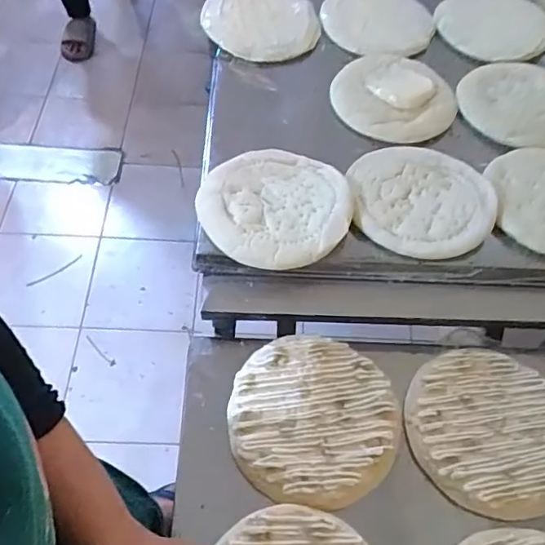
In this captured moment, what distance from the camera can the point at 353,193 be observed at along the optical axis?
28.73 inches

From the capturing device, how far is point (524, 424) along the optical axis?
65.2cm

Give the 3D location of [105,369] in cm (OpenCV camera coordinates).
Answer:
(-44.0, 25.7, 144.5)

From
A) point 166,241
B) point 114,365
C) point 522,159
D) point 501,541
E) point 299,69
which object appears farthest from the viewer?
point 166,241

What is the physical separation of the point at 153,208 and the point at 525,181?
4.018 feet

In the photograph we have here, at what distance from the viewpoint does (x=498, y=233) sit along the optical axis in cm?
72.6

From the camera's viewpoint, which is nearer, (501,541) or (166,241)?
(501,541)

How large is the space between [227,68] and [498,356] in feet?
2.118

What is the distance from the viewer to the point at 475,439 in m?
0.639

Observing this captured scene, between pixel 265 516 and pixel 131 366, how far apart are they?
93.1 centimetres

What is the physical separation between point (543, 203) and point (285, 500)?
20.89 inches

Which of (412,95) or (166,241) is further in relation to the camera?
(166,241)

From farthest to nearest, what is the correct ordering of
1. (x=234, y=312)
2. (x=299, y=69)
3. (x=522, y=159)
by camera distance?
(x=299, y=69) > (x=522, y=159) > (x=234, y=312)

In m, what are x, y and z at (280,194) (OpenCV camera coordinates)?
(0.010, -0.105, 0.737)

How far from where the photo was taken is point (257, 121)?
1.032 meters

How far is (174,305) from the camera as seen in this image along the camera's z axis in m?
1.560

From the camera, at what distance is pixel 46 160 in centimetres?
177.4

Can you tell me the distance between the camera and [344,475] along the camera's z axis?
61.0cm

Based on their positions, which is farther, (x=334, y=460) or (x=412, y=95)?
(x=412, y=95)

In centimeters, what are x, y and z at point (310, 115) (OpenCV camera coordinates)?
(6.7, -27.9, 97.4)

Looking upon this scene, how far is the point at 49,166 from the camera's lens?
5.787 ft

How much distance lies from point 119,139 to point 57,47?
60.7 centimetres

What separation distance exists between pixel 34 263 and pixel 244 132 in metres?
0.933
